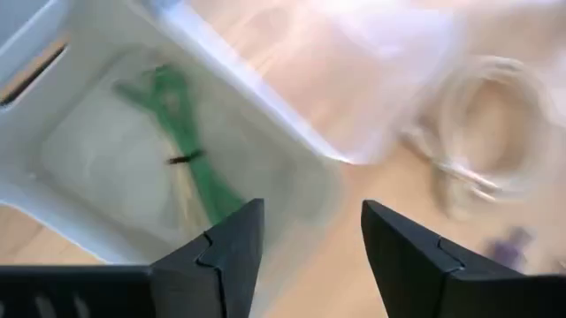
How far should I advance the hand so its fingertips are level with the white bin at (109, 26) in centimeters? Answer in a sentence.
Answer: The along-axis distance from the fingertips to the white bin works out to 15.3 centimetres.
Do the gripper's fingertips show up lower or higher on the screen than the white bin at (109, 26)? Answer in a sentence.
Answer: In the picture, the gripper's fingertips appear lower than the white bin at (109, 26).
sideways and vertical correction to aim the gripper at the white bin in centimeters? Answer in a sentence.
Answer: The alignment correction needed for the white bin in the gripper frame is 15.2 centimetres left and 8.0 centimetres up.
